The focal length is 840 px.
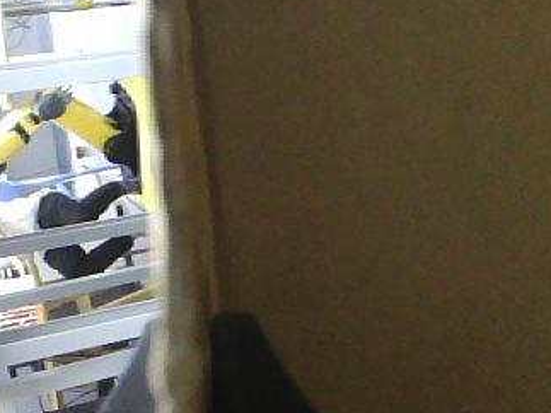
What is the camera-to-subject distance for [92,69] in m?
1.763

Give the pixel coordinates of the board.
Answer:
(458, 96)

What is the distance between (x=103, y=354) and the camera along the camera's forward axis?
156.6 centimetres

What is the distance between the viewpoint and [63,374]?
5.090ft

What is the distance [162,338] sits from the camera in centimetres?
10.7

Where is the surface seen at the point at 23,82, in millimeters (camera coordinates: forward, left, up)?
(1680, 517, 253)

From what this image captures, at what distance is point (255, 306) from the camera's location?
14.8 centimetres

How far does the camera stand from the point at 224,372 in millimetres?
99

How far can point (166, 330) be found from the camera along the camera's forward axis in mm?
109

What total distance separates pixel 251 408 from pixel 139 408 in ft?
0.039

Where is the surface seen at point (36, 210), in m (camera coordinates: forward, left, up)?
(3.411, 0.983, -0.020)

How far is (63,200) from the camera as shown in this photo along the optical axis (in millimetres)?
3473
